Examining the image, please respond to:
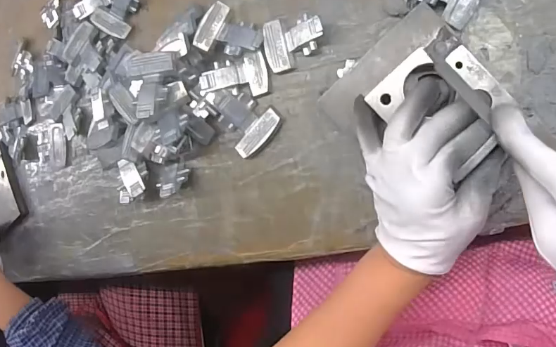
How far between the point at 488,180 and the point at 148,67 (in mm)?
302

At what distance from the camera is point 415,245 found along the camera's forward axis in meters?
0.290

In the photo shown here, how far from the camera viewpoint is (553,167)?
222 mm

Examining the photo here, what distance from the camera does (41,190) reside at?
0.497 meters

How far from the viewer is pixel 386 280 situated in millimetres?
310

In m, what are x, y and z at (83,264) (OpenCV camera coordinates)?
(-0.243, 0.104, 0.482)

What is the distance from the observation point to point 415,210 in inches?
10.75

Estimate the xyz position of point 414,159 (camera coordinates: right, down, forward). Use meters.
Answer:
(0.090, -0.009, 0.275)

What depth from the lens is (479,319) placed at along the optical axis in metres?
0.373

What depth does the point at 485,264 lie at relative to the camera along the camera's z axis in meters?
0.402

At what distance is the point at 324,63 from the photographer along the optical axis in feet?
1.205

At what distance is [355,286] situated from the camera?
323 mm

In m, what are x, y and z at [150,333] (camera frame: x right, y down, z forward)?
(-0.215, 0.244, 0.636)
